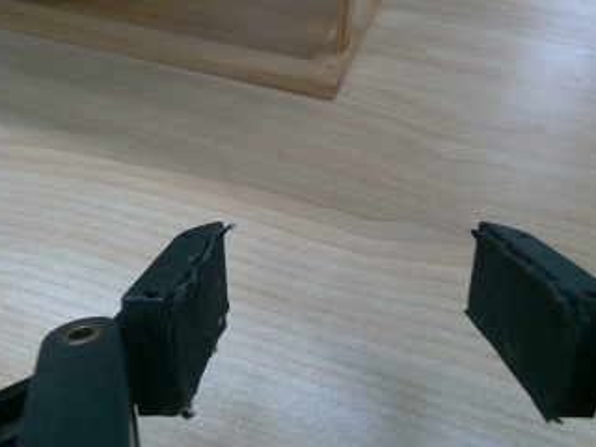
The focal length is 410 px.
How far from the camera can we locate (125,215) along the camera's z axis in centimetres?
16.9

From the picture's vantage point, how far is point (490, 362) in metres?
0.13

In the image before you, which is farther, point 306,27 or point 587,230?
point 306,27

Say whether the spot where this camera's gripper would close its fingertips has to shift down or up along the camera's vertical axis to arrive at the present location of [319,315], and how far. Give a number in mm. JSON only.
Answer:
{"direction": "down", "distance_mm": 24}

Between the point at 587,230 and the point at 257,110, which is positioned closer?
the point at 587,230

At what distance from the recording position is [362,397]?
0.408 ft

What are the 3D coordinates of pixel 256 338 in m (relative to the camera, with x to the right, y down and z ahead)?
(-0.014, 0.039, 0.137)

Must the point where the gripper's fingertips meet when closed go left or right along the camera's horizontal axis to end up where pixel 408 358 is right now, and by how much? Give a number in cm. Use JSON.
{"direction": "right", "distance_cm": 2.4}

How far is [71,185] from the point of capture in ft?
0.59

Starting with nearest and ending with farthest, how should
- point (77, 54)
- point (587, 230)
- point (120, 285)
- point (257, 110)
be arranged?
point (120, 285) → point (587, 230) → point (257, 110) → point (77, 54)

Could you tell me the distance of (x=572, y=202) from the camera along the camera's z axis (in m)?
0.18

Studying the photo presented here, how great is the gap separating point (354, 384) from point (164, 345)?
7.6 centimetres

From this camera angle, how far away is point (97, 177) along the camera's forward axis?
18.2 centimetres

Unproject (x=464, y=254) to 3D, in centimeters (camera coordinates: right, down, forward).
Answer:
(6.7, 1.2, 15.9)

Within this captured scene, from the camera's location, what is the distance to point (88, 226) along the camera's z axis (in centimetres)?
16.5

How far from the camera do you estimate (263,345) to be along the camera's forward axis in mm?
135

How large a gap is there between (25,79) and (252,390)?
0.22 meters

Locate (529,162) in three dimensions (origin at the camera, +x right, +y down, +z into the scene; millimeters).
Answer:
(114, -30, 194)

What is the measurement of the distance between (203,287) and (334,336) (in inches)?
2.58

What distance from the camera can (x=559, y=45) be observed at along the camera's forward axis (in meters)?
0.27

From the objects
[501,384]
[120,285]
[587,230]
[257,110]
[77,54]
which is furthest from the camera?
[77,54]

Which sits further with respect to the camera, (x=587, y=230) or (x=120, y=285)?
(x=587, y=230)

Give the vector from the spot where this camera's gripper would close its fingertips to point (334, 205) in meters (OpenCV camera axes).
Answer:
(0.003, -0.016, 0.062)

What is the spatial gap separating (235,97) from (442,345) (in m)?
0.16

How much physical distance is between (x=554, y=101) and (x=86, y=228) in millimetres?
252

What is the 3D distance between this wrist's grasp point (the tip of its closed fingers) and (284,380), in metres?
0.05

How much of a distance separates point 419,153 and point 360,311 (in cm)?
9.3
